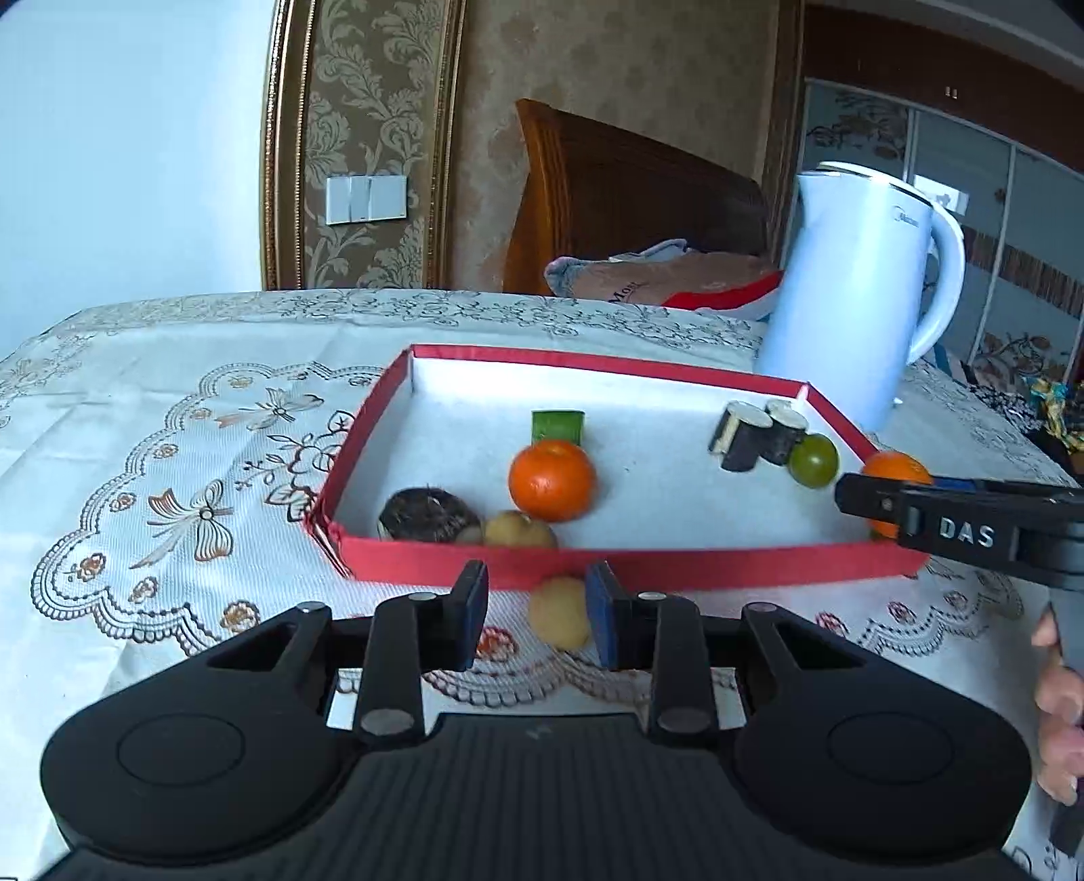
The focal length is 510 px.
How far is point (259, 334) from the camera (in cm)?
43.8
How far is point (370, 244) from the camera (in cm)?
90.0
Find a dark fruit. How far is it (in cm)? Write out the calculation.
Location: (424, 514)
Edges: (379, 515), (477, 515)
Span in pixels = 477 − 379 = 98 px
Physical span ≈ 4.2 cm
Distance from the camera = focal length × physical span ÷ span in pixels = 510 × 4.2 ÷ 98 = 21.9 cm
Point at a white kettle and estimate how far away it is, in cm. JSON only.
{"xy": [861, 298], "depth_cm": 35.8}
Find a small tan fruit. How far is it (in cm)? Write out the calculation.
Location: (517, 529)
Edges: (484, 528), (552, 530)
Span in pixels = √((552 − 484)² + (530 − 528)²) = 68 px
Physical span ≈ 2.8 cm
Distance from the camera = focal length × physical span ÷ span in pixels = 510 × 2.8 ÷ 68 = 21.0 cm
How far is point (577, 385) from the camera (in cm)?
36.1
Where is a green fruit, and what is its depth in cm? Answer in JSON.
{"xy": [813, 459], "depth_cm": 28.9}
